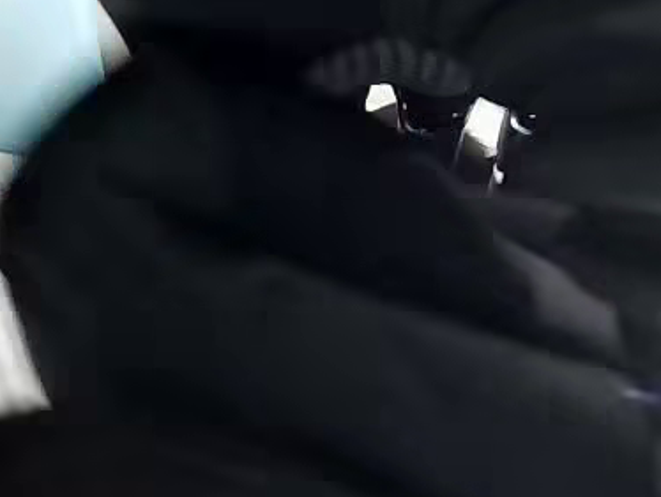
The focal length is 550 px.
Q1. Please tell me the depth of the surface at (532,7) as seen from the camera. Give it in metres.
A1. Roughly 0.065m.

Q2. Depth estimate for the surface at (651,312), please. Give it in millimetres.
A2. Roughly 70mm.

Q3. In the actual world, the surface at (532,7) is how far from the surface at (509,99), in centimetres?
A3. Roughly 1.2cm.

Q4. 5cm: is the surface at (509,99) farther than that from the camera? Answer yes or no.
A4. Yes.

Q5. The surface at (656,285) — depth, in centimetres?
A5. Roughly 6.8cm.

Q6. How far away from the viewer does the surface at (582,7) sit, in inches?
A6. Roughly 2.4in.

